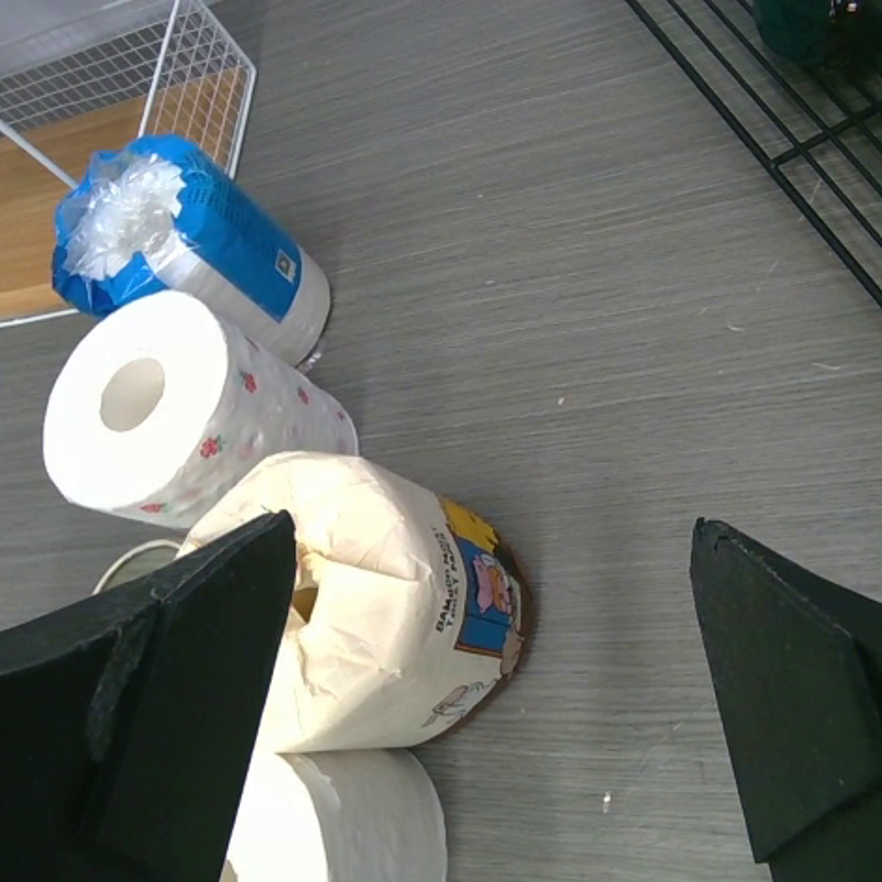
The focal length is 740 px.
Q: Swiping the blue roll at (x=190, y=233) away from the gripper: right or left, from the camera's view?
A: left
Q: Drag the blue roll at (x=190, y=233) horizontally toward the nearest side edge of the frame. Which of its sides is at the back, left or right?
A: right
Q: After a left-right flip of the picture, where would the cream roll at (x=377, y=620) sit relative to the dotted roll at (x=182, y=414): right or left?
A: left
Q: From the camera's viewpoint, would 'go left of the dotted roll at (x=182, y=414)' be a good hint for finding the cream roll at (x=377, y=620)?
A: no
